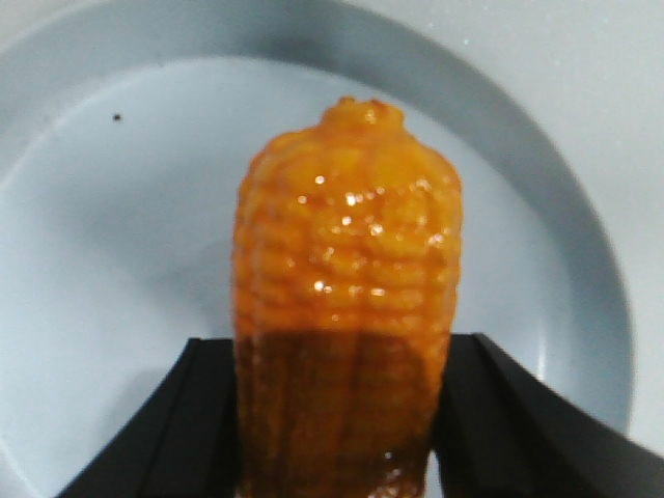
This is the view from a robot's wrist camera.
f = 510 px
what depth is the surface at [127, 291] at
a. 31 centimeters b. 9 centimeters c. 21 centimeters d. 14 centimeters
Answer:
d.
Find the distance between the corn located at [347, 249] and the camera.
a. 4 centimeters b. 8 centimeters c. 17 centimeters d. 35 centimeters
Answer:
b.
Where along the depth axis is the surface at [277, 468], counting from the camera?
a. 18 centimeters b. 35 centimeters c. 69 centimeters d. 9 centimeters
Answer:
d.
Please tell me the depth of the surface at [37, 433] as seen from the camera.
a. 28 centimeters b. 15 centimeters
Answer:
b.
